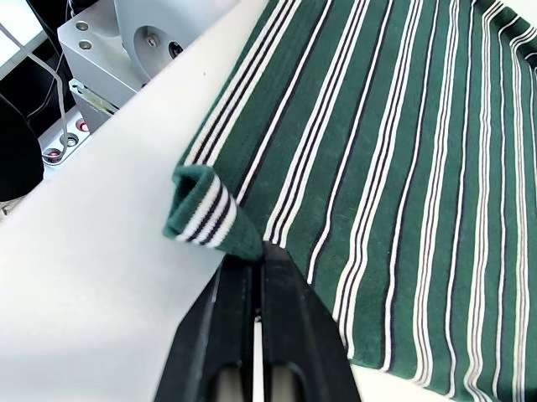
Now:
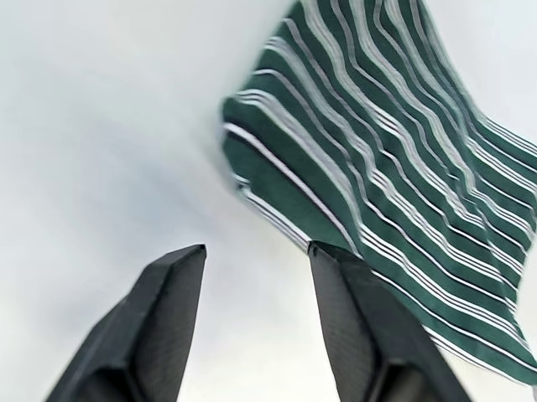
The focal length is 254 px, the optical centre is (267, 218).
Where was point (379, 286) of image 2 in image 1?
on the gripper
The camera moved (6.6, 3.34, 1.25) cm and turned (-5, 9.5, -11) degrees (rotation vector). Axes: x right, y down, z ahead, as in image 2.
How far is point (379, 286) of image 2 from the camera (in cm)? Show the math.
Same point in image 1: it moves with the camera, so can't triangulate
Estimated depth ~ 6.7 cm
